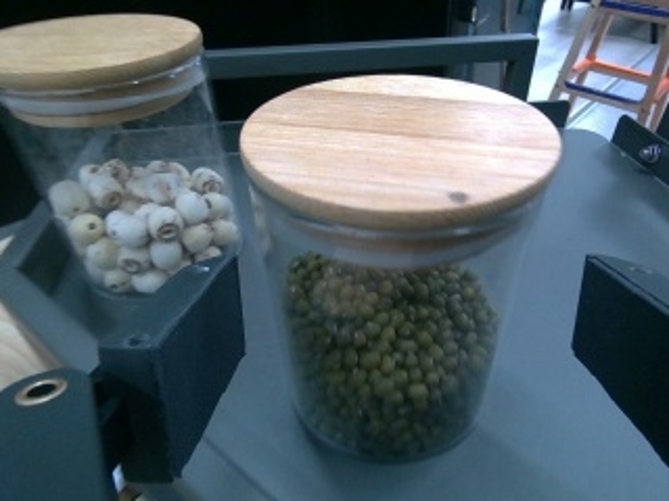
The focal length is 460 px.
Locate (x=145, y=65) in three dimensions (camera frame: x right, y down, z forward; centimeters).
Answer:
(-6.0, -5.9, 14.9)

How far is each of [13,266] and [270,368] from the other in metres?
0.109

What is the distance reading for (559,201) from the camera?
0.742ft

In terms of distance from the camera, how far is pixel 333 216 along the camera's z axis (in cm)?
8.7

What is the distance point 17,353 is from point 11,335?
2.3cm

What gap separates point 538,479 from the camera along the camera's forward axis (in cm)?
12.2

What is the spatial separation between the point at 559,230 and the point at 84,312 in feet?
0.676

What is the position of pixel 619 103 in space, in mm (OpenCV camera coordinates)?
(1022, -529, 1542)

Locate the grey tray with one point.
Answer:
[598, 209]

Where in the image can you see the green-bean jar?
[396,272]

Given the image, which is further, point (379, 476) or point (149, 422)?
point (379, 476)

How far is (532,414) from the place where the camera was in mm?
137

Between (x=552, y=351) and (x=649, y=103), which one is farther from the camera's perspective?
(x=649, y=103)

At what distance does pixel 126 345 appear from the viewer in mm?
67

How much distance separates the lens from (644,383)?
7.2 cm

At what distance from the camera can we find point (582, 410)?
5.39 inches

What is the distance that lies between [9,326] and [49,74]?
0.281 meters

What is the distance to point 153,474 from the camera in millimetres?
72

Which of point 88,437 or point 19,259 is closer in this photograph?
point 88,437
